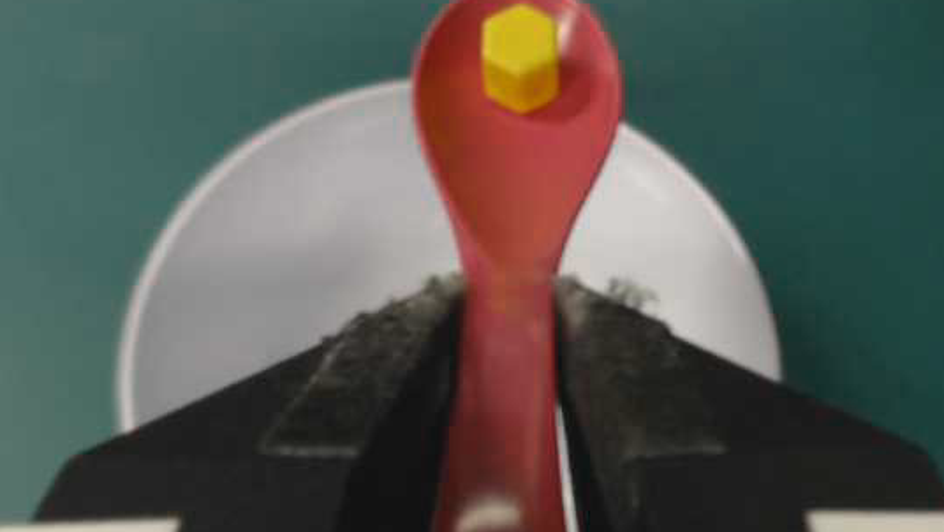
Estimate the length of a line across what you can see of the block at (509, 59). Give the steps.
Actual size ≈ 1.2 cm
Edge pixels: (481, 59), (560, 59)
Size in the image = 560 - 481 = 79 px
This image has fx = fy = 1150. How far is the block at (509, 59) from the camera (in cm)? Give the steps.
Depth = focal length × actual size / size in the image = 1150 × 1.2 / 79 = 17.5 cm
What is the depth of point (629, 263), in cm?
31.5
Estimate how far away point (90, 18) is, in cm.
38.9
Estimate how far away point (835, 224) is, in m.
0.370
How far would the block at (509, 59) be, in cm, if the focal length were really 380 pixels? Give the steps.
Depth = focal length × actual size / size in the image = 380 × 1.2 / 79 = 5.8 cm
